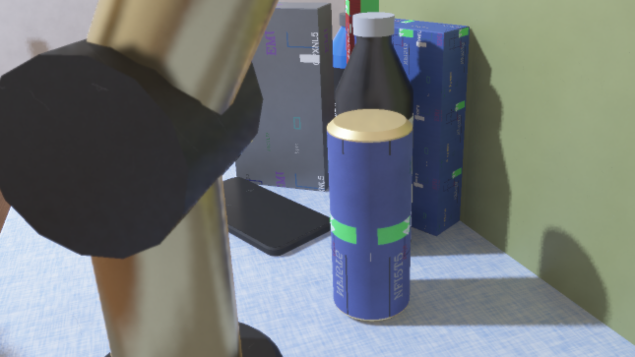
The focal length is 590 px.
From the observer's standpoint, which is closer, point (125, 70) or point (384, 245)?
point (125, 70)

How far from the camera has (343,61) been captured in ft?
2.253

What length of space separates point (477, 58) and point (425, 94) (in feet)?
0.160

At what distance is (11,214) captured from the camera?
57.0 cm

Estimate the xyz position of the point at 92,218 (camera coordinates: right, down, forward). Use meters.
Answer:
(-0.084, 0.015, 0.225)

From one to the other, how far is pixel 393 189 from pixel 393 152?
0.024 m

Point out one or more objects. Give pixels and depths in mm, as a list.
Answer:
- can [370, 212]: 359 mm
- phone [270, 217]: 522 mm
- box [293, 99]: 556 mm

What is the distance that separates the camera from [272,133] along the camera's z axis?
1.897 ft

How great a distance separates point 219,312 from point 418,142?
254mm

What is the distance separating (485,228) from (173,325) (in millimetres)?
301

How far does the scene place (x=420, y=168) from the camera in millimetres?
482

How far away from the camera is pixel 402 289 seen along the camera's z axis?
0.390 metres

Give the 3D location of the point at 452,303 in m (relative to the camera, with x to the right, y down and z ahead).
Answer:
(0.094, 0.087, 0.410)

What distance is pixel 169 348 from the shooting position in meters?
0.265

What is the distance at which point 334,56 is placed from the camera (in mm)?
692

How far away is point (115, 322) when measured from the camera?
0.265 metres
